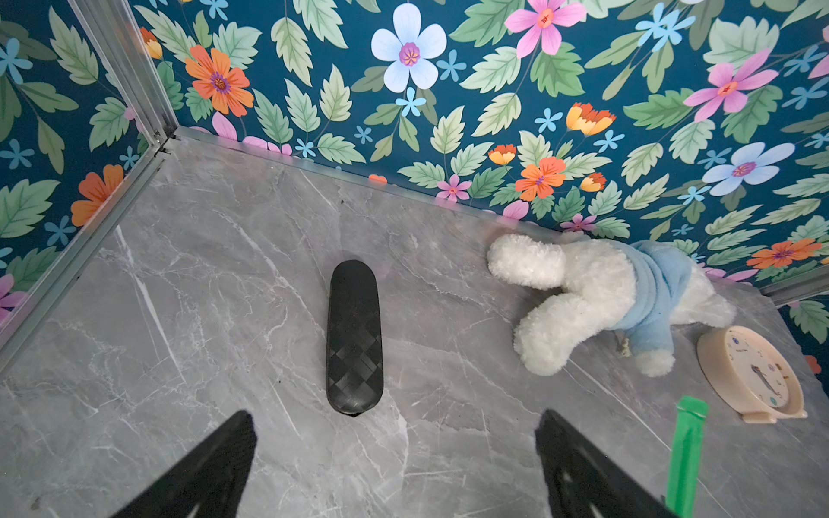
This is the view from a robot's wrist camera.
[request] how far from the plush toy at (634,288) are the gripper tips right now
(in millimeters)
[reply] approx. 391 mm
